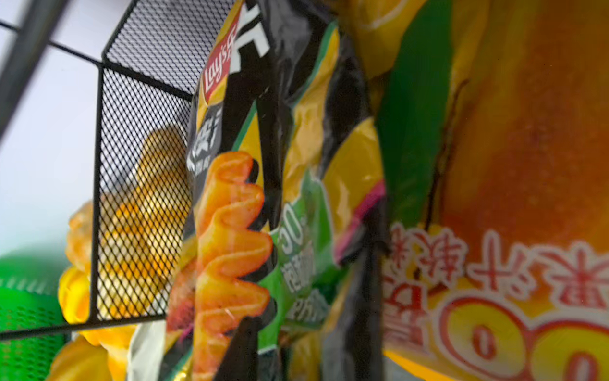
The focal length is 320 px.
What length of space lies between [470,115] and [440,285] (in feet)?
0.123

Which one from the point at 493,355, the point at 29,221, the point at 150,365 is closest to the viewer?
the point at 493,355

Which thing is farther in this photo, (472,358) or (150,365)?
(150,365)

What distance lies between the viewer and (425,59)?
0.080m

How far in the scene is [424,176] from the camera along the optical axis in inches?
3.13

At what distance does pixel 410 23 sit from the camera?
83 mm

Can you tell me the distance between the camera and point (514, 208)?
2.70 inches

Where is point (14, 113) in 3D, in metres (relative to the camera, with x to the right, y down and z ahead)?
(-0.243, -0.060, 0.249)

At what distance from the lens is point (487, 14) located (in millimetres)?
70

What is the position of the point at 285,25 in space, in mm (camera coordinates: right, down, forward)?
(-6, -51, 101)

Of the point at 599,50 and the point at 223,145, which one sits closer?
the point at 599,50

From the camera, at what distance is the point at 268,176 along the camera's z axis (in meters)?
0.112

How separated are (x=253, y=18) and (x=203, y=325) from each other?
109mm

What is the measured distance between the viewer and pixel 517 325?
0.073 metres

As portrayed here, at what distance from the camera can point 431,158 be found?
0.078m

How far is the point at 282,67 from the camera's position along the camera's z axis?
102mm

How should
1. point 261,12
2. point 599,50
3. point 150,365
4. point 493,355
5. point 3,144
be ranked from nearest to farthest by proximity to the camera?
point 599,50
point 493,355
point 261,12
point 150,365
point 3,144

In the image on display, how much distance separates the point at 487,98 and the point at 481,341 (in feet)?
0.168

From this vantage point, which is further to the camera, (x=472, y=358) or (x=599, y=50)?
(x=472, y=358)

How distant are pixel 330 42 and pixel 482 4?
3.7cm

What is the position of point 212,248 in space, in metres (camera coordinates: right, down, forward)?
(-0.035, 0.020, 0.124)

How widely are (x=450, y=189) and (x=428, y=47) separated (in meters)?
0.033

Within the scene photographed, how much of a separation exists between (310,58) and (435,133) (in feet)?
0.131
